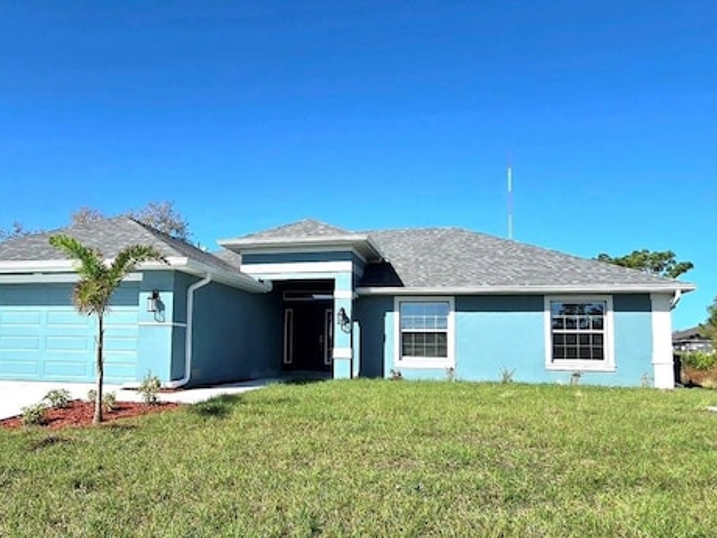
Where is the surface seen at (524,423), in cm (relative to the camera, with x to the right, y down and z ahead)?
(231, 216, 869)

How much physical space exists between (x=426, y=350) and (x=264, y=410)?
27.5 feet

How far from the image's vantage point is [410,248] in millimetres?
19766

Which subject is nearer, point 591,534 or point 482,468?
point 591,534

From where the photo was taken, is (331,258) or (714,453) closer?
(714,453)

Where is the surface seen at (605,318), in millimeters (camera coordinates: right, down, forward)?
(6320, 1289, 16175)

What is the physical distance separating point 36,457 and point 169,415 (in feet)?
8.76

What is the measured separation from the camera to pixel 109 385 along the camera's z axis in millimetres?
12926

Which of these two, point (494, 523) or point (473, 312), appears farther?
point (473, 312)

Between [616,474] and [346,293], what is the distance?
10598mm

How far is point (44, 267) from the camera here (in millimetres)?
13384

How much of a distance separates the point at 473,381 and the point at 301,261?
18.1 feet

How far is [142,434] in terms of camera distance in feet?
23.9

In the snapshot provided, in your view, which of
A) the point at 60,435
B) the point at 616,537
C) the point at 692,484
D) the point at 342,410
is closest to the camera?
the point at 616,537

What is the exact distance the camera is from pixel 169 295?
12.7 m

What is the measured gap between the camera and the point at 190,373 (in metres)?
13.3

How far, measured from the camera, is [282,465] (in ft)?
19.5

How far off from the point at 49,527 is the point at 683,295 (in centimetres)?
1559

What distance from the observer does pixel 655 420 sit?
9.43m

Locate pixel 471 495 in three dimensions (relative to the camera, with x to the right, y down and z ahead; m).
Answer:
(0.94, 1.90, 5.18)

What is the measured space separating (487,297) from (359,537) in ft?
42.7

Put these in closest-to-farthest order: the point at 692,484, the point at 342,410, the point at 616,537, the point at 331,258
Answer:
the point at 616,537 < the point at 692,484 < the point at 342,410 < the point at 331,258

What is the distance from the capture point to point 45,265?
1337 cm
